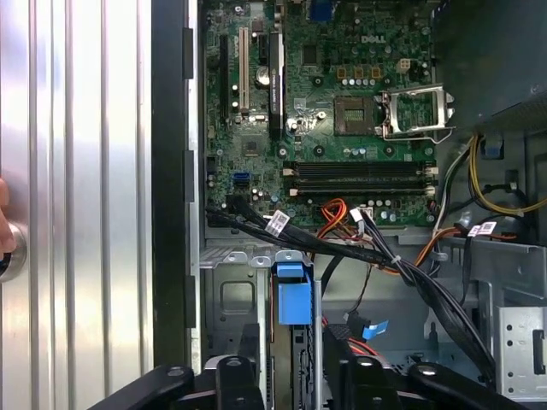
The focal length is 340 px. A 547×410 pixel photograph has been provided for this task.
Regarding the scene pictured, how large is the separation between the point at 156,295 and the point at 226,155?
0.193 meters

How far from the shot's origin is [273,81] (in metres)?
0.292

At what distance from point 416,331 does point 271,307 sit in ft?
0.779

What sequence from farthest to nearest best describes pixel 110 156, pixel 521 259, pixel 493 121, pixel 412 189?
pixel 110 156, pixel 412 189, pixel 493 121, pixel 521 259

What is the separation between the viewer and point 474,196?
0.340 m

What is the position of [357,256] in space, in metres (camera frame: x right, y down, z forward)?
(0.078, 0.043, 0.306)

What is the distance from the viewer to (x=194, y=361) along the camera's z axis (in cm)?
20.6

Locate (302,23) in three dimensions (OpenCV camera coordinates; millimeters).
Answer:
(34, -201, 365)

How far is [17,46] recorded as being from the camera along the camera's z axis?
373 millimetres

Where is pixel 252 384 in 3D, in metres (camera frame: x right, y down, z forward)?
(-0.005, 0.050, 0.096)

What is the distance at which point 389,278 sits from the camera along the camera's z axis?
1.237 ft

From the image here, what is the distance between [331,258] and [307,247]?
0.297 ft

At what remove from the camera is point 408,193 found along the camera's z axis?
0.358 meters

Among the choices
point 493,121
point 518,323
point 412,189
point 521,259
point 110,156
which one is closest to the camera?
point 518,323

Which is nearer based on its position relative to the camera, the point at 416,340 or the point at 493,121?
the point at 493,121

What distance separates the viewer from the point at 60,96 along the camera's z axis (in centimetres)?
37.2

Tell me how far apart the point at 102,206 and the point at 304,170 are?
0.736ft

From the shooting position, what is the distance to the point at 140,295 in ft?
1.225

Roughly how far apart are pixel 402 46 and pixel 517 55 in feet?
0.441

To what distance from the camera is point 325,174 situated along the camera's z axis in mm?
352

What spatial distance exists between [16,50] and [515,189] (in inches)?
22.59

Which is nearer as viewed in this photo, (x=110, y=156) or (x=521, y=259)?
(x=521, y=259)
